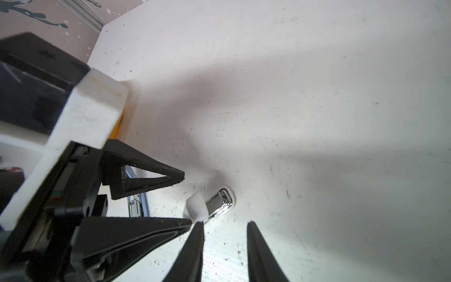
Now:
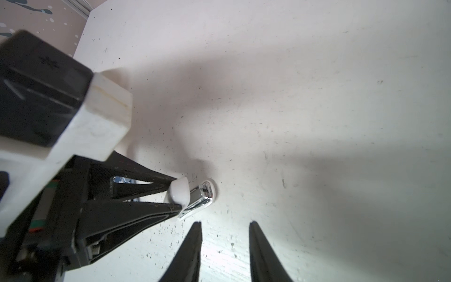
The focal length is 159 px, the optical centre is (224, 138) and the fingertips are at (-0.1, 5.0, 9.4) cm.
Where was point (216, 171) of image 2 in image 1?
[224, 181]
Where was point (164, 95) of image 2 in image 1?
[174, 108]
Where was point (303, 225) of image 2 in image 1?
[307, 234]
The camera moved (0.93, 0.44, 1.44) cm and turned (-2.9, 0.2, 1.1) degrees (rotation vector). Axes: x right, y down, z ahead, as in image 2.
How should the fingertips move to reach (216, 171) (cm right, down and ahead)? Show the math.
In image 1: (224, 181)
Lens distortion: small
With the camera's turn undone = (224, 181) rotated by (2.9, -0.2, -1.1) degrees = (224, 172)
Disparity in x = 224 - 216 = 8 px, too small to triangulate
Estimated depth ≈ 19.4 cm
Right of the camera ≈ -1.0 cm
Down from the camera ≈ 3.8 cm
Offset = (right, down, depth) - fingertips = (-1.0, 3.8, 19.4) - (-0.1, 5.0, 9.4) = (-0.9, -1.2, 10.0) cm
Between the fingers? no
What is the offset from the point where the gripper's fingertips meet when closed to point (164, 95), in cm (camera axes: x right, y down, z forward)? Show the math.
In image 1: (174, 108)
Lens distortion: small
With the camera's turn undone = (174, 108) rotated by (2.9, -0.2, -1.1) degrees = (172, 101)
Disparity in x = 172 - 164 = 8 px, too small to triangulate
Estimated depth ≈ 27.6 cm
Right of the camera ≈ -10.5 cm
Down from the camera ≈ -7.0 cm
Offset = (right, down, depth) - fingertips = (-10.5, -7.0, 27.6) - (-0.1, 5.0, 9.4) = (-10.4, -12.0, 18.2) cm
Between the fingers? no
